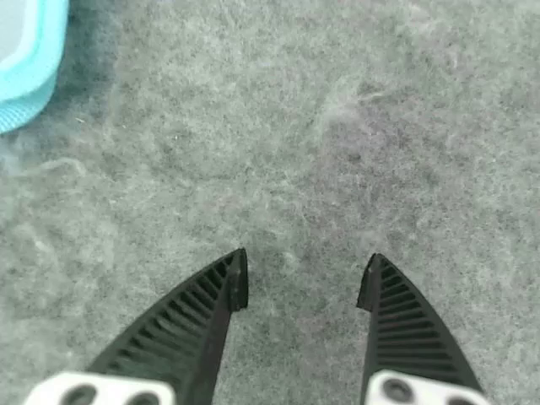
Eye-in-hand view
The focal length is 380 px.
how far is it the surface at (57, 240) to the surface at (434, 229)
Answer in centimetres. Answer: 13.7
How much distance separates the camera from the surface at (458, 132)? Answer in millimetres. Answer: 154
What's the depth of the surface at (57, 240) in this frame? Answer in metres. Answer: 0.132
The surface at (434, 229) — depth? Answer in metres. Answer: 0.148
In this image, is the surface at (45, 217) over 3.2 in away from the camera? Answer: Yes
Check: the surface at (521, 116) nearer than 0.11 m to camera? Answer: No
